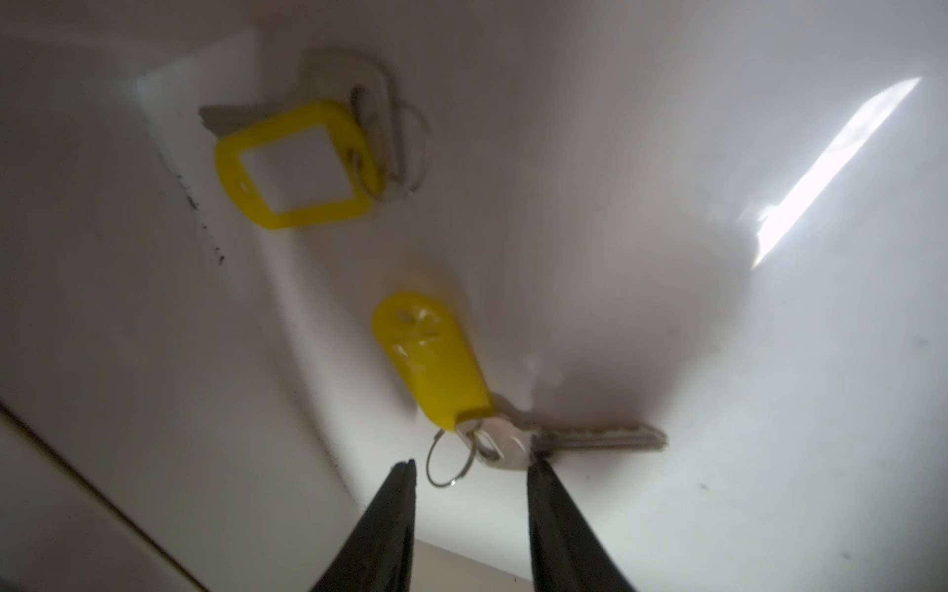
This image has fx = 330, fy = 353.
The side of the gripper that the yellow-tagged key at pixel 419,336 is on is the left.
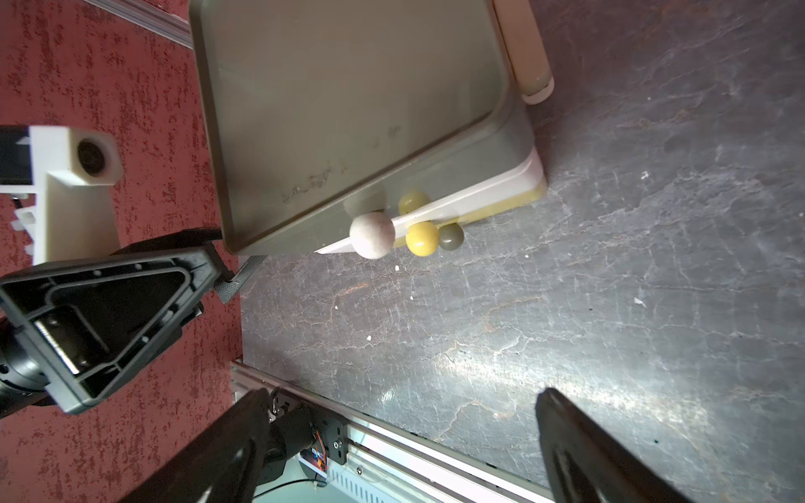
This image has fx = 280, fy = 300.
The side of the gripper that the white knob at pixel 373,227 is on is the left.
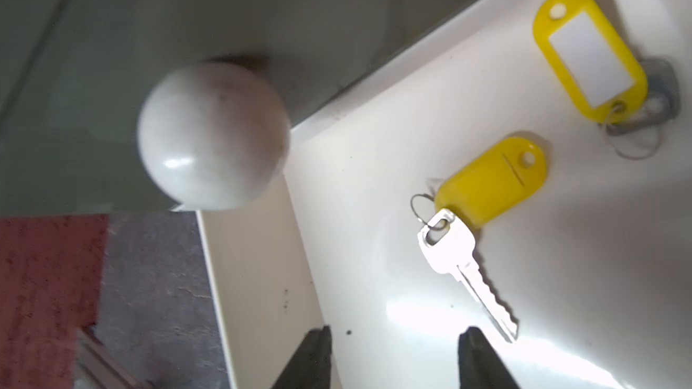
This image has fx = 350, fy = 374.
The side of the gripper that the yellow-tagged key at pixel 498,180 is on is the right.
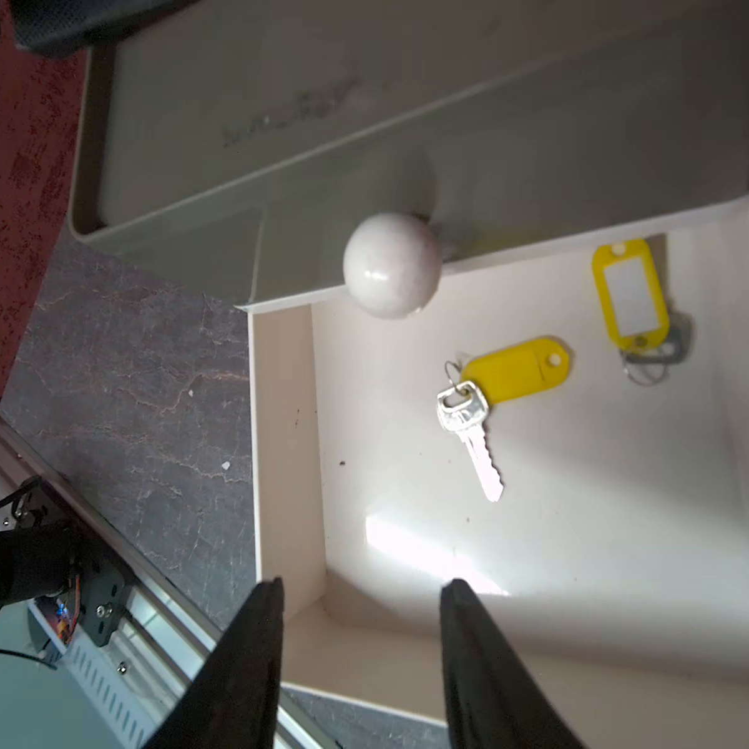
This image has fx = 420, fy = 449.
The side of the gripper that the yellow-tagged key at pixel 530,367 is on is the right.
